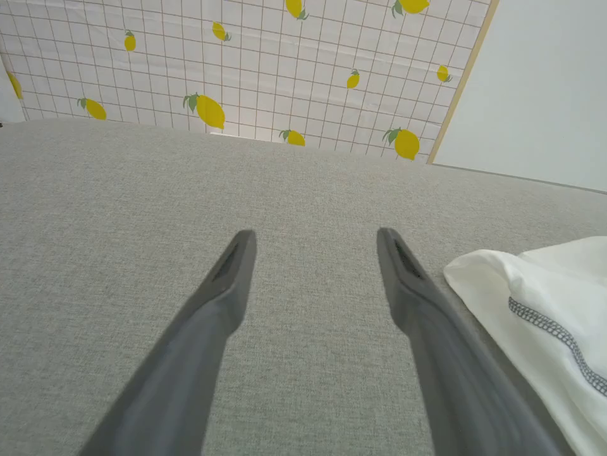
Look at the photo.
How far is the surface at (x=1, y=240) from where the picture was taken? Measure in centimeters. 22.2 cm
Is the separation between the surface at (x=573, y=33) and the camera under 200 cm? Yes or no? Yes
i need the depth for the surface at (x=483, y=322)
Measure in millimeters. 222 mm
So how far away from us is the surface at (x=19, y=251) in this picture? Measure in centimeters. 21.8 cm
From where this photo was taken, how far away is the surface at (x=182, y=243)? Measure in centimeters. 24.4 cm
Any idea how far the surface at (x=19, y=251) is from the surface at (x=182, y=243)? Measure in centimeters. 11.3 cm
